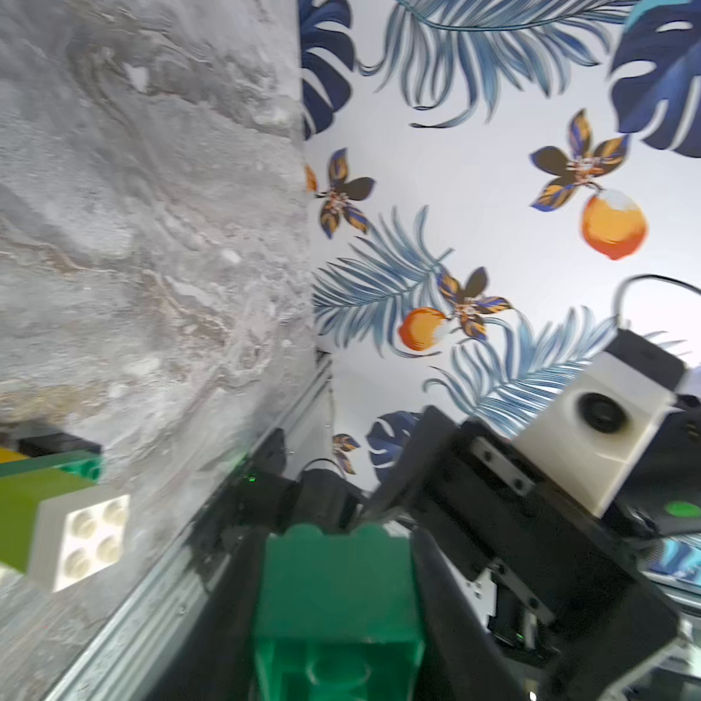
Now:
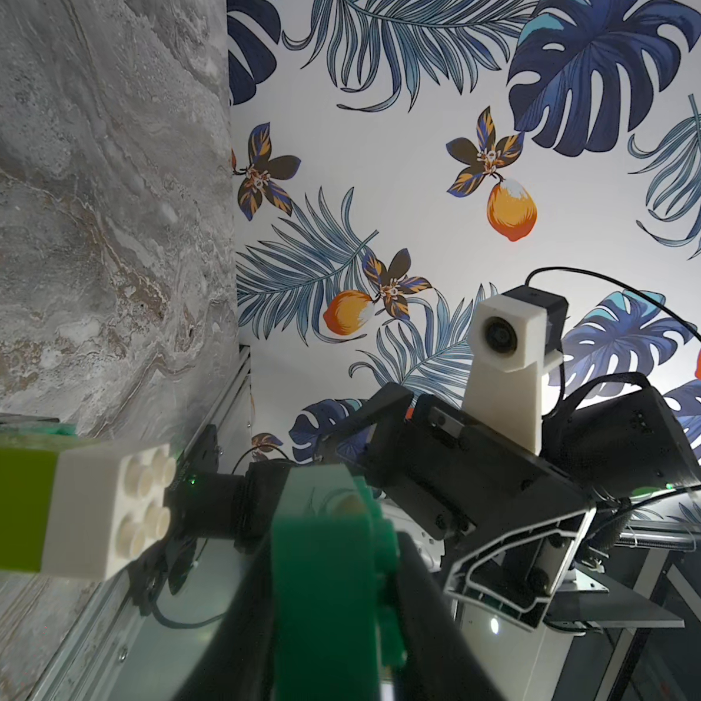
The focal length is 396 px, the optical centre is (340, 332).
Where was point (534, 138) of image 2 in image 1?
[645, 139]
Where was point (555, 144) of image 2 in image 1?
[675, 144]
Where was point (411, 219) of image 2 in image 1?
[490, 236]
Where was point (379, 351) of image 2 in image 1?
[454, 369]
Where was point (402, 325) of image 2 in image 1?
[479, 345]
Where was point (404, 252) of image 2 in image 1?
[480, 271]
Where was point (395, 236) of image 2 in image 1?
[474, 254]
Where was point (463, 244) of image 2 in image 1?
[550, 263]
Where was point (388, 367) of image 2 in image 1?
[463, 387]
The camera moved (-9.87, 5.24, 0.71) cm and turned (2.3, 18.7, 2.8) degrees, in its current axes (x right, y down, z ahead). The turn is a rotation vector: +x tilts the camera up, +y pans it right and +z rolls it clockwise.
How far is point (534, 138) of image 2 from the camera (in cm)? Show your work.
In image 1: (645, 139)
Lens distortion: small, but non-square pixels can throw off triangulation
Depth ≈ 58.8 cm
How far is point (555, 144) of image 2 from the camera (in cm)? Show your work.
In image 1: (675, 144)
Lens distortion: small, but non-square pixels can throw off triangulation
Depth ≈ 58.9 cm
